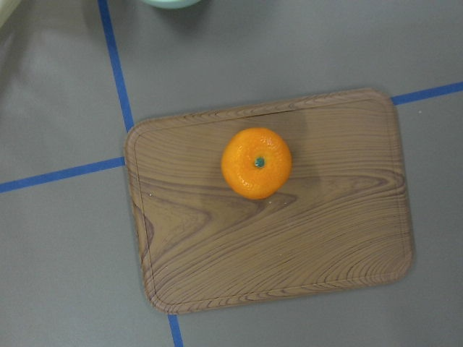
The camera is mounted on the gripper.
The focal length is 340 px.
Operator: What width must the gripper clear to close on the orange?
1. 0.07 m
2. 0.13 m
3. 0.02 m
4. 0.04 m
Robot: 1. 0.07 m
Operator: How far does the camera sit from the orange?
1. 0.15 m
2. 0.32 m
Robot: 2. 0.32 m
